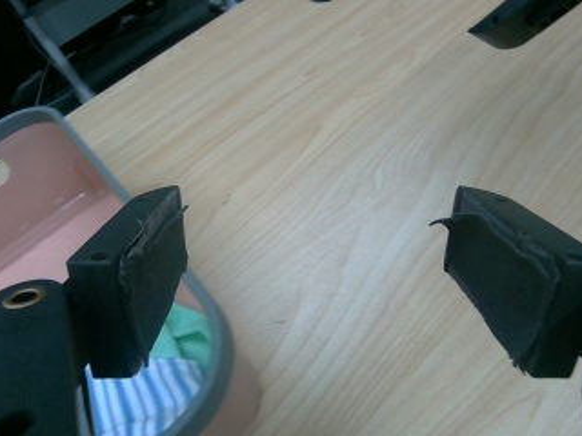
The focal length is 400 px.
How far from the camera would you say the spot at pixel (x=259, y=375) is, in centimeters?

23.3 centimeters.

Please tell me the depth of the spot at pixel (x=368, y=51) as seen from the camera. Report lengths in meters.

0.385 meters.

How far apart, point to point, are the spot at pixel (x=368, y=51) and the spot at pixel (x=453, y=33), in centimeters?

8.1 centimeters.

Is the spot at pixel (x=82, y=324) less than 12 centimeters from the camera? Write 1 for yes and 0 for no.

1

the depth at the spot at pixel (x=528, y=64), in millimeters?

330 millimeters.

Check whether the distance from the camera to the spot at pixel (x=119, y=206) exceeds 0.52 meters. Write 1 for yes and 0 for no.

0

